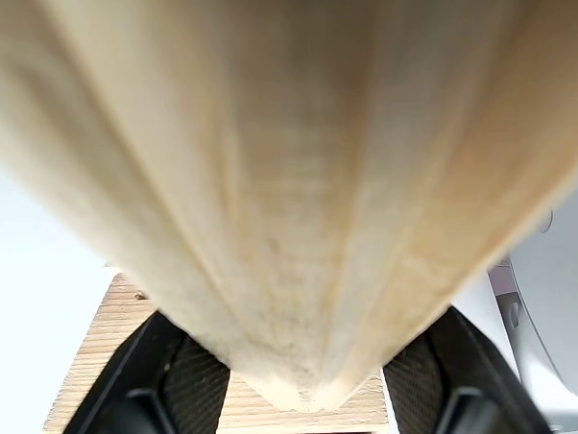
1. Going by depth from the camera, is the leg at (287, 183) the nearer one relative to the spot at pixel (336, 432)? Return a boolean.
True
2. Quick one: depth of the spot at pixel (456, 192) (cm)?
The spot at pixel (456, 192) appears at a camera distance of 5.2 centimeters.
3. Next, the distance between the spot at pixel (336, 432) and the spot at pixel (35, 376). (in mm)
The distance separating the spot at pixel (336, 432) and the spot at pixel (35, 376) is roughly 274 millimeters.
